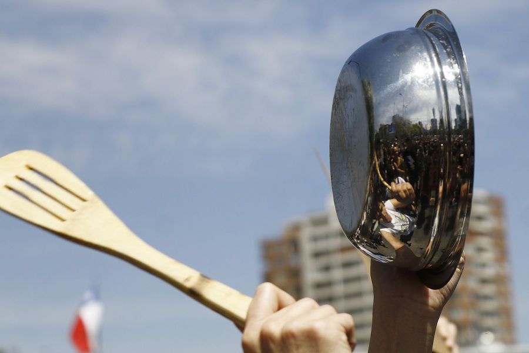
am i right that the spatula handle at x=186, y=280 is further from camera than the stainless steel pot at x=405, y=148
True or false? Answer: True
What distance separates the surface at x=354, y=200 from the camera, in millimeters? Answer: 908 millimeters
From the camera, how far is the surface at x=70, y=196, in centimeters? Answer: 126.1 centimeters
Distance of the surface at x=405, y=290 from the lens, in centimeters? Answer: 94.0 centimeters
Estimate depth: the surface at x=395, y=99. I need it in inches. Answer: 34.2 inches
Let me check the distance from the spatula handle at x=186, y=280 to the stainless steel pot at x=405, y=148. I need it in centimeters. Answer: 36.6 centimeters
